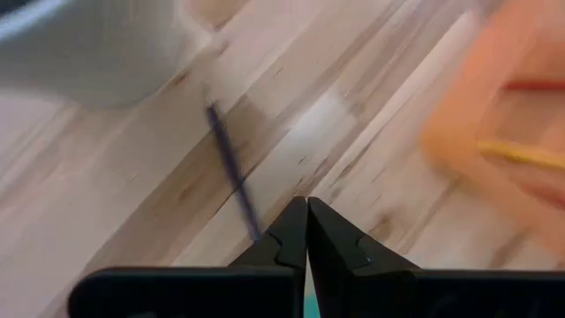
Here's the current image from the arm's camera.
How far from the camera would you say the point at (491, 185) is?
8.5 inches
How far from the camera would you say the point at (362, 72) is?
9.0 inches
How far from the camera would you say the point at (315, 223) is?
3.3 inches
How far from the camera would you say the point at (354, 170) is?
9.0 inches
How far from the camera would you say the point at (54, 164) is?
7.5 inches
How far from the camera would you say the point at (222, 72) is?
8.3 inches
